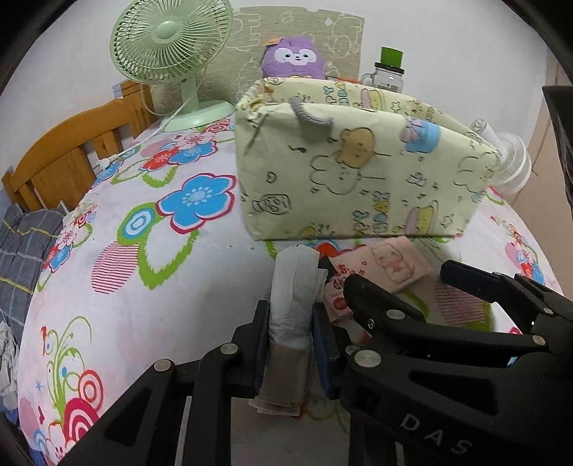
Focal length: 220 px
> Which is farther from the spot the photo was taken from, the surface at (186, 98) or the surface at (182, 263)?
the surface at (186, 98)
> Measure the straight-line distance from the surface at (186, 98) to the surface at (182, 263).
406 mm
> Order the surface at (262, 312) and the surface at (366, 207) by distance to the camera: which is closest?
the surface at (262, 312)
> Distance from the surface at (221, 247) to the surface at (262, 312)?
75 mm
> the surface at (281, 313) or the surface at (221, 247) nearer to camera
the surface at (281, 313)
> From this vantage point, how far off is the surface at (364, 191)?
123 mm
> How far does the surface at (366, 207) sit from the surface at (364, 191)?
14 mm
